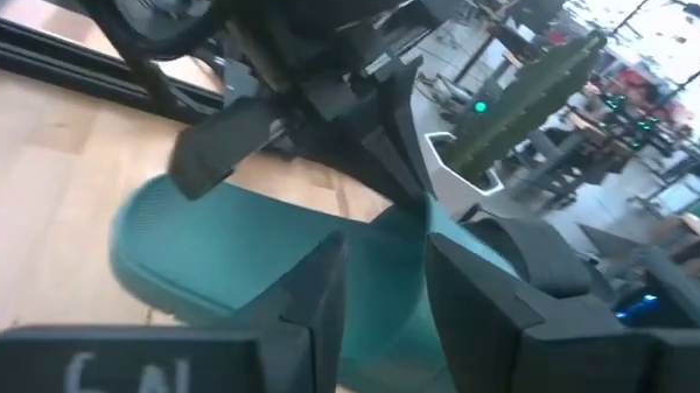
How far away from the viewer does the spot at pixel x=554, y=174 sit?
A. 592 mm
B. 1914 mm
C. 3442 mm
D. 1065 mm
C. 3442 mm

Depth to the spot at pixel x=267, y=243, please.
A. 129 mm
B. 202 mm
B. 202 mm

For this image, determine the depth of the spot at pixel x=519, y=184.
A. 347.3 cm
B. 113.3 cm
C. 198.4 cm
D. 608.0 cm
A. 347.3 cm

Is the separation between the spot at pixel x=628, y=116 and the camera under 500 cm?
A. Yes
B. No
A. Yes

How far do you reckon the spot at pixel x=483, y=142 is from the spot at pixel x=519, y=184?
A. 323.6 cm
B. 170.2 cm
A. 323.6 cm

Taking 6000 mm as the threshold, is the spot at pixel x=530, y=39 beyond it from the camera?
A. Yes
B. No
B. No

